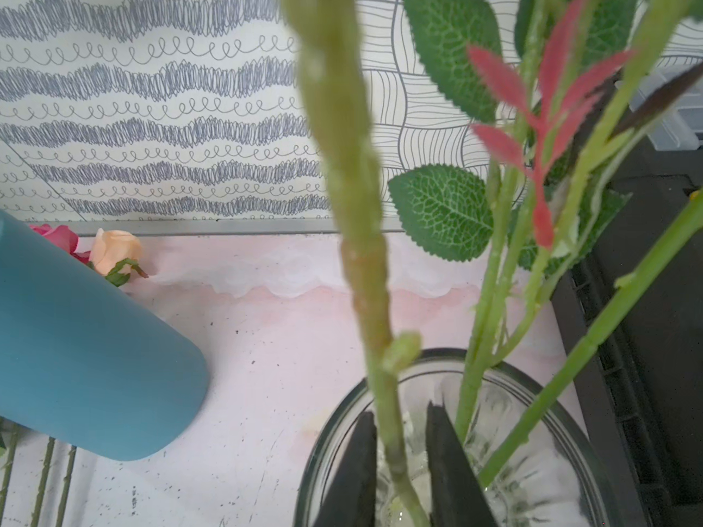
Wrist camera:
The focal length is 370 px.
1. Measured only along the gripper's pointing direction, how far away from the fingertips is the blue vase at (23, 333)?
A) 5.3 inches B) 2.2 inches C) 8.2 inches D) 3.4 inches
D
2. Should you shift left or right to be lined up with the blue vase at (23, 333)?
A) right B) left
B
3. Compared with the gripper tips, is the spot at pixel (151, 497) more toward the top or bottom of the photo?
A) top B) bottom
B
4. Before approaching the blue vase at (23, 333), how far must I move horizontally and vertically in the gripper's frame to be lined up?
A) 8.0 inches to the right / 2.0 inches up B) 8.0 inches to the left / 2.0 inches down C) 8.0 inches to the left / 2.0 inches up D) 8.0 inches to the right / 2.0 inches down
B
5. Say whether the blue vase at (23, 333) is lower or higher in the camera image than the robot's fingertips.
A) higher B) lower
A
